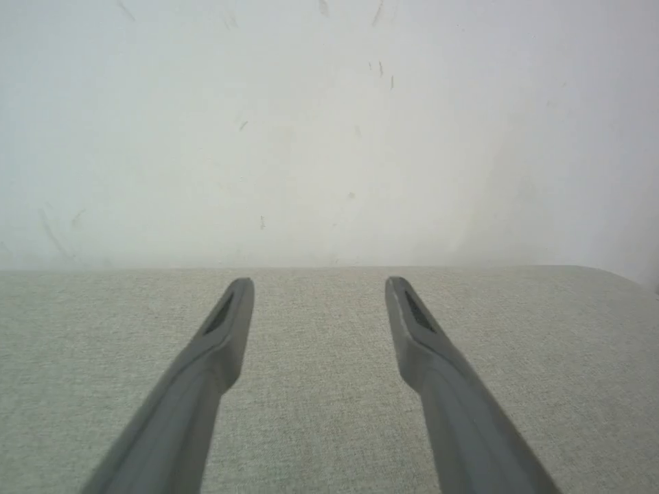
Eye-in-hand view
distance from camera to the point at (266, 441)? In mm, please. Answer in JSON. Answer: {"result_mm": 184}
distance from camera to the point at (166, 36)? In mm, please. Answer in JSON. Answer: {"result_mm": 315}
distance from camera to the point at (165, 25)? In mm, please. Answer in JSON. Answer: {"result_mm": 309}
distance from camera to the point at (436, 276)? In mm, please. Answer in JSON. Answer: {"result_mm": 361}
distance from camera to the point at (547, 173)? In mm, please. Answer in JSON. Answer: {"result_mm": 521}
